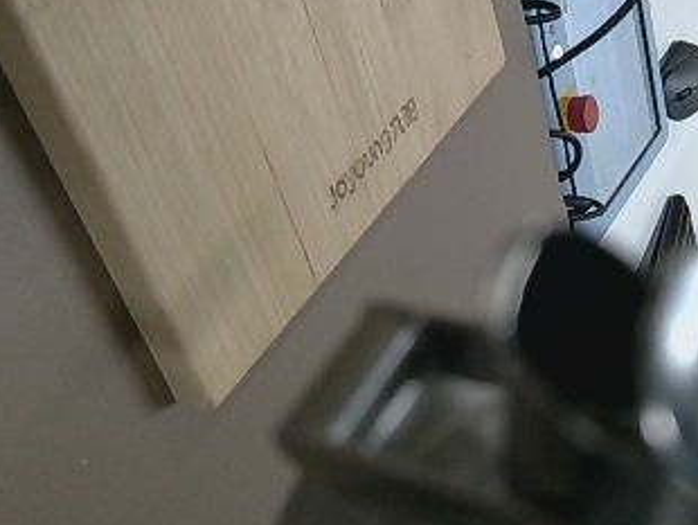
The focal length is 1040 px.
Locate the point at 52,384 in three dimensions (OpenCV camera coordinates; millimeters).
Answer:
(-84, 34, 311)

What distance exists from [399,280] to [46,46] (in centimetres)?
21.8

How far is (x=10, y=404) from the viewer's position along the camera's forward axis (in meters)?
0.300

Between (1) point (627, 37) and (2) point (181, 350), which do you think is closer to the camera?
(2) point (181, 350)

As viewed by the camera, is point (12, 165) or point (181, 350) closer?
point (12, 165)

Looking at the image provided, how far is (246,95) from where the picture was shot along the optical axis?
1.124 ft

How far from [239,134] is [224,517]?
0.135 meters

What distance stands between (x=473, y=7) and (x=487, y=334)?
0.292 m

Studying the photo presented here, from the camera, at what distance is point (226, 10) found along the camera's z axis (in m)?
0.331

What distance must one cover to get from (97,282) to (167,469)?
0.071 meters

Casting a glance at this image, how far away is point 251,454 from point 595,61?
0.541 metres

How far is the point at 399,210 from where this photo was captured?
45.6 cm

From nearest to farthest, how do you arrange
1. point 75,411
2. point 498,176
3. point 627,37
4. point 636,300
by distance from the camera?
point 636,300, point 75,411, point 498,176, point 627,37

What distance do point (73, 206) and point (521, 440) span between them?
0.171 meters

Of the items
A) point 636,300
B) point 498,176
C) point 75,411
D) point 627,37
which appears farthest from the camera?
point 627,37

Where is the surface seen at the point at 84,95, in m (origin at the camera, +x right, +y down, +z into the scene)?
(-0.072, -0.046, 0.290)

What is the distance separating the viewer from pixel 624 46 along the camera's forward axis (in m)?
0.866

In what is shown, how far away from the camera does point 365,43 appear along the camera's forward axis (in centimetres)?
39.5

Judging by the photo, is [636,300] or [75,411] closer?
[636,300]

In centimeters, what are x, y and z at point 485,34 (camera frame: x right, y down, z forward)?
(6.3, -10.5, 47.3)

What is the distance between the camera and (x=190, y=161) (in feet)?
1.065

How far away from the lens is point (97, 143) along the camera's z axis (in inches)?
11.61

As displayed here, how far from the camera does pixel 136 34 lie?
302 millimetres
